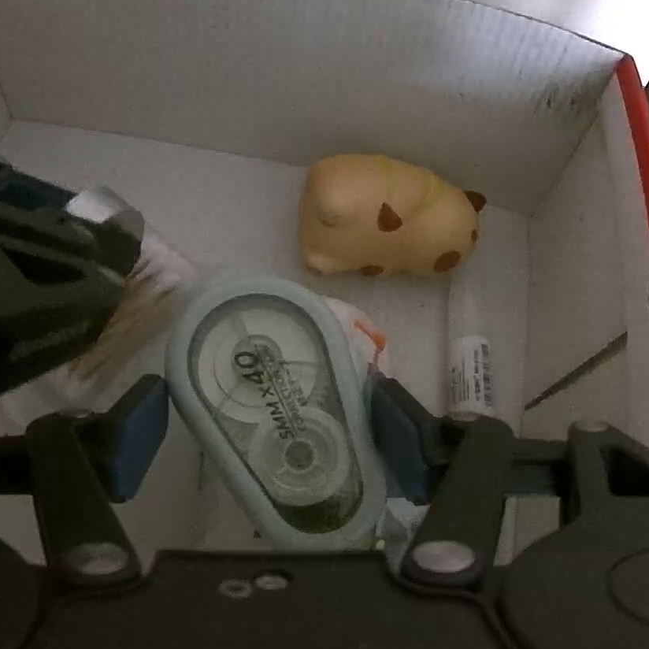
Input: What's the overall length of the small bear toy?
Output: 0.07 m.
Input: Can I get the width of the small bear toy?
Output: 0.04 m.
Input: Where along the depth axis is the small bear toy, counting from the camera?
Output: 0.21 m.
